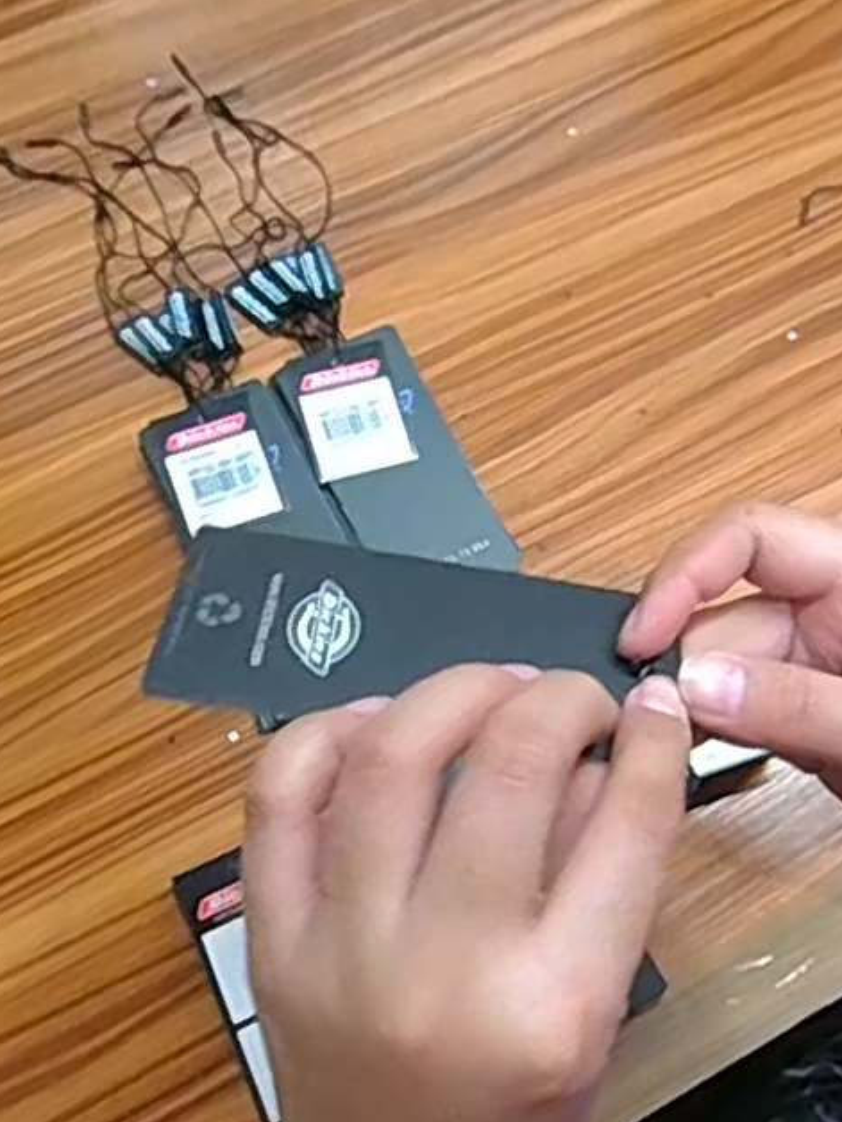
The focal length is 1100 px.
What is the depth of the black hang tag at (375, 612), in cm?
23.2
